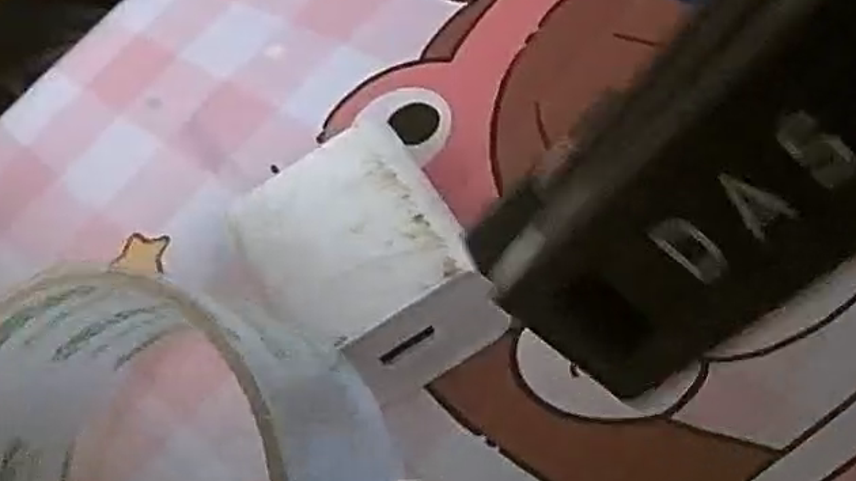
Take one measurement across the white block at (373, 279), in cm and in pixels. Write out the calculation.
True size ≈ 5.5 cm
Endpoints: (296, 163), (437, 375)
Size in pixels = √((437 − 296)² + (375 − 163)²) = 255 px
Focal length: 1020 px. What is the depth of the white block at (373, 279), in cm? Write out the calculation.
Distance = focal length × true size / size in pixels = 1020 × 5.5 / 255 = 22.0 cm
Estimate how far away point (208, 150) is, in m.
0.280
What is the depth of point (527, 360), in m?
0.203
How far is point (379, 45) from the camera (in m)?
0.276
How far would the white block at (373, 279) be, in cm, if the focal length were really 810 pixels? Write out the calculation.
Distance = focal length × true size / size in pixels = 810 × 5.5 / 255 = 17.5 cm
